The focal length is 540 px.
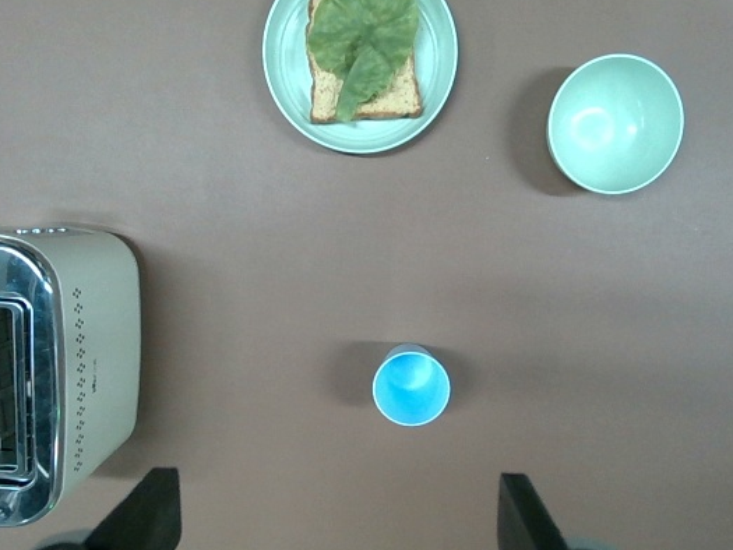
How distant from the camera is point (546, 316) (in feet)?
2.009

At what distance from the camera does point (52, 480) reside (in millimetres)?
454

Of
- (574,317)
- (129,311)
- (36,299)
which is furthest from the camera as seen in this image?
(574,317)

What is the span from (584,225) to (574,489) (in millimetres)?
315

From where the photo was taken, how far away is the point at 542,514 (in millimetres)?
123

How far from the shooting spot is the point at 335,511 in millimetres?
639

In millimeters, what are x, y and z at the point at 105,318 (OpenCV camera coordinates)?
(-250, 42, 517)

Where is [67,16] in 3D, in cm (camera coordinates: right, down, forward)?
(-31.4, -27.2, 58.1)

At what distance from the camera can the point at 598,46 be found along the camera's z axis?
1.907 feet

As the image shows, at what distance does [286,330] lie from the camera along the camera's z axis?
2.021ft

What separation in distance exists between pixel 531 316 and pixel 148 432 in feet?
1.526

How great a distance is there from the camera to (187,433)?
0.630 meters

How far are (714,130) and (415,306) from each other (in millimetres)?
380

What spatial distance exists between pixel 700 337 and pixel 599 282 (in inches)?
5.41

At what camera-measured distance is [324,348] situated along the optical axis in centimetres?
61.8

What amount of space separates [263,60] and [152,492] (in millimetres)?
512

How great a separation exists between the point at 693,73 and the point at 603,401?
14.78 inches

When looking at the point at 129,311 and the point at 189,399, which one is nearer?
the point at 129,311

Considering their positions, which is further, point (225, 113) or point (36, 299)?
point (225, 113)

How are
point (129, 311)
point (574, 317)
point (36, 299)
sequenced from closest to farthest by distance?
1. point (36, 299)
2. point (129, 311)
3. point (574, 317)

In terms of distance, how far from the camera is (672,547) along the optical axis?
642 millimetres

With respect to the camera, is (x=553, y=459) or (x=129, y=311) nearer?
(x=129, y=311)

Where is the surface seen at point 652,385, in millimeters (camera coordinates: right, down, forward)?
(335, 130, 620)
